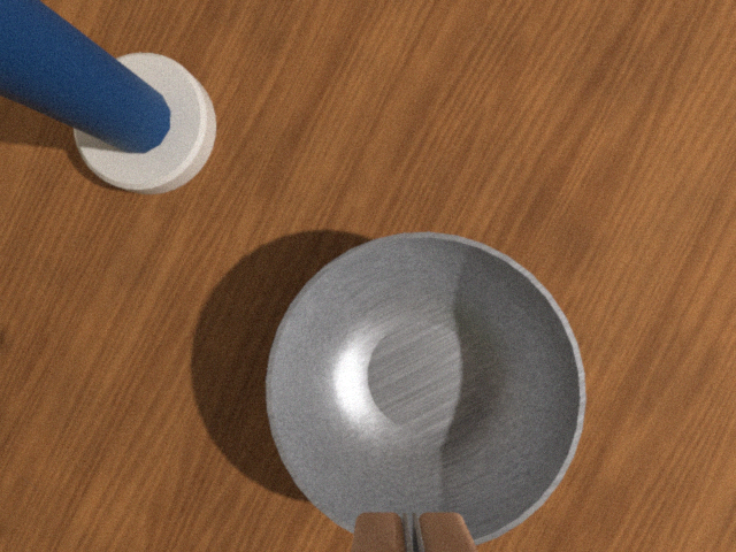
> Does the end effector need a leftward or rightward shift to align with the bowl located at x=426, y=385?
right
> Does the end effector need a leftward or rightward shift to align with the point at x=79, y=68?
left
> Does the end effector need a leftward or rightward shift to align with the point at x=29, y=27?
left
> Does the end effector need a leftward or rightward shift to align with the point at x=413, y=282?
right
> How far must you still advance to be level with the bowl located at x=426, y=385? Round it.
0.24 m
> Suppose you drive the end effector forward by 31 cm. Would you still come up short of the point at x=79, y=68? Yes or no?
no
